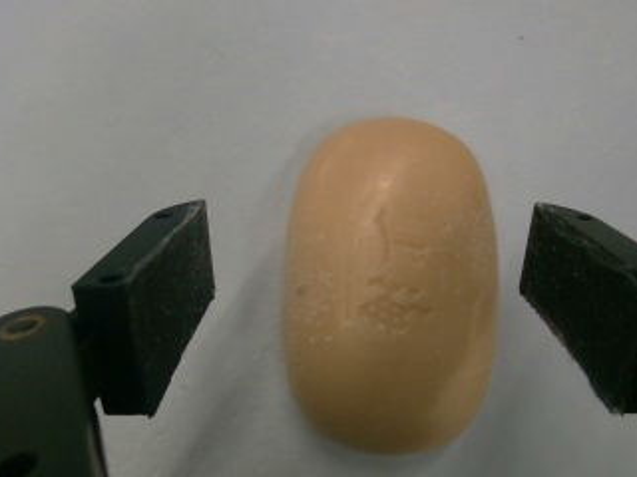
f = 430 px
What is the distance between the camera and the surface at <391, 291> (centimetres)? 10.7 centimetres
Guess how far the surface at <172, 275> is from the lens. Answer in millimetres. 86 millimetres
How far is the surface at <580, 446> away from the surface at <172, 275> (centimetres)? 12.6 centimetres
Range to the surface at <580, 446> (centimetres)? 12.4 centimetres
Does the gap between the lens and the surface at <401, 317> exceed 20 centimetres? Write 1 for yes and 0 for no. 0
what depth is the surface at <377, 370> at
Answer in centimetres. 10.6 centimetres
